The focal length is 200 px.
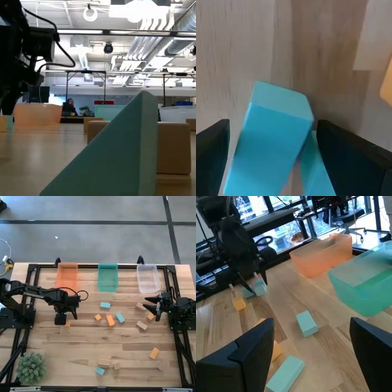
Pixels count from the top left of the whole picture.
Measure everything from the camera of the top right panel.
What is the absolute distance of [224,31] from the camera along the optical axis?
0.100 meters

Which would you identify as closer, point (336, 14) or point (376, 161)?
point (376, 161)

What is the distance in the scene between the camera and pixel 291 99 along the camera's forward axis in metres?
0.105

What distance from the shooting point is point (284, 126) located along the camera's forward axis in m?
0.091

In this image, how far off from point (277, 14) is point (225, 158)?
7.6 centimetres

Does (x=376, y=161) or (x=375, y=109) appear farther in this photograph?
(x=375, y=109)

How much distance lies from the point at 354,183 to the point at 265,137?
4.0cm

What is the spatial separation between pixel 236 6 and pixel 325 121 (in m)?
0.074

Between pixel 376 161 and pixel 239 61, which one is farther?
pixel 239 61

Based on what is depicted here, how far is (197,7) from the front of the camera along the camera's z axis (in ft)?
0.309

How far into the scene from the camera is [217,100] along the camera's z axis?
116 millimetres

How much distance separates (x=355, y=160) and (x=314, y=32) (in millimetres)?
64

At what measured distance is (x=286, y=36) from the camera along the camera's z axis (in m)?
0.105

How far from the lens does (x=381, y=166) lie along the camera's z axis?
68 millimetres

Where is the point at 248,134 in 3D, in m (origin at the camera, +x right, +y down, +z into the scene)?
(-0.021, 0.017, 0.091)

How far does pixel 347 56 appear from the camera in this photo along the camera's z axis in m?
0.113

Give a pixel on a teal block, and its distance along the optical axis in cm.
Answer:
(273, 144), 9.5 cm

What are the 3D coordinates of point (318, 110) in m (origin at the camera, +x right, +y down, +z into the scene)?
(0.014, 0.007, 0.125)
